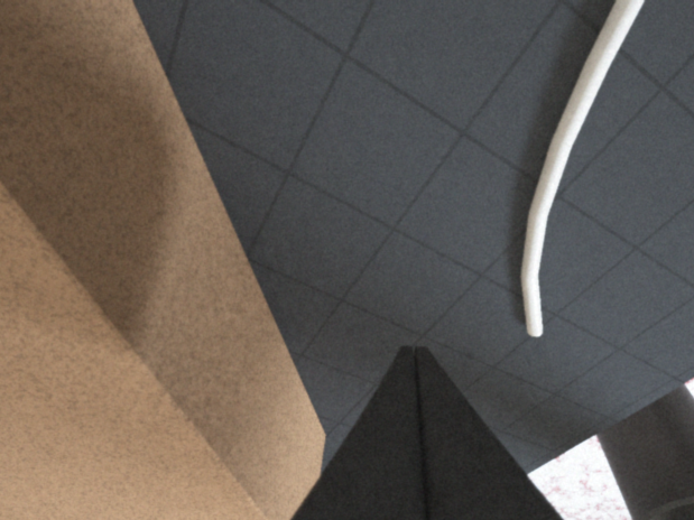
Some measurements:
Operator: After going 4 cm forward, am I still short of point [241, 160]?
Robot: Yes
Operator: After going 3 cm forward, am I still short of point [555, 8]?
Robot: Yes
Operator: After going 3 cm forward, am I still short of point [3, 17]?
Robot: No
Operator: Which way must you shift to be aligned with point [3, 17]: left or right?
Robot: Left
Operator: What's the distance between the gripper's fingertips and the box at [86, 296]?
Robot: Around 8.6 cm
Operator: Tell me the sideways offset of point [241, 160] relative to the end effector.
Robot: Left: 6.1 cm
